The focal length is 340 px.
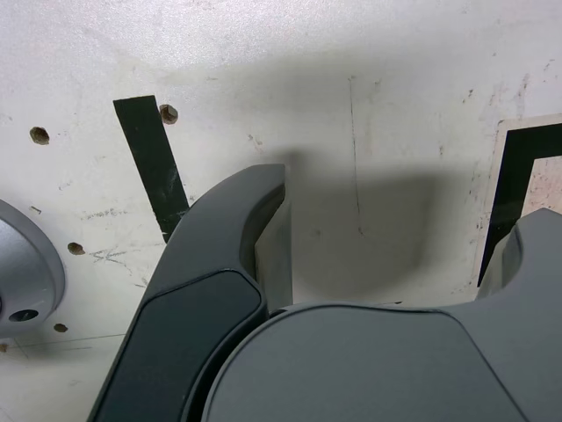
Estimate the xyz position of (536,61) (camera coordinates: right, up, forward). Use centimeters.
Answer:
(12.1, 7.0, 15.9)

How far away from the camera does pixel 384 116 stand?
170 mm

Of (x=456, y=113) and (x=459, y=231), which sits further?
(x=459, y=231)

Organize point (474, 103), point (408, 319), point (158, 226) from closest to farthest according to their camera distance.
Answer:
1. point (408, 319)
2. point (474, 103)
3. point (158, 226)

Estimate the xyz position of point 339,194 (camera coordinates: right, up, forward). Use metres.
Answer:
(0.034, 0.009, 0.189)

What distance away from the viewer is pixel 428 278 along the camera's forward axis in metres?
0.223

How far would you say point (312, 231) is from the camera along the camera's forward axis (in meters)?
0.200

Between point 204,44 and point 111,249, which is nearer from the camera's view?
point 204,44

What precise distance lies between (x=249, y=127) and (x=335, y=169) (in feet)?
0.164

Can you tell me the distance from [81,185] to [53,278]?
65 millimetres

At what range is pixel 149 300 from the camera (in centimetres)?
7.3

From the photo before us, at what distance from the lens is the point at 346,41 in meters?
0.152

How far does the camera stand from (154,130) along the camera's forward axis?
0.553 feet

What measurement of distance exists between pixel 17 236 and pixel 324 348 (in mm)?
196

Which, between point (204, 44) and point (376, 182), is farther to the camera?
point (376, 182)

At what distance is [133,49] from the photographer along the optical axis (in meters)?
0.150

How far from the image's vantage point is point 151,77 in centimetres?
15.6

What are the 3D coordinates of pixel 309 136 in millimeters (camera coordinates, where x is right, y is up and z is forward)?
(16, 38, 174)

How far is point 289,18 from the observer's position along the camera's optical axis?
14.7 centimetres

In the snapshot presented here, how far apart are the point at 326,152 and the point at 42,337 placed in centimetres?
22.9

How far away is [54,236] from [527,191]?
0.271 meters

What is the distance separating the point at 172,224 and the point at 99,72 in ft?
0.274

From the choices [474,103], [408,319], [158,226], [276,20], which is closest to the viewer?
[408,319]
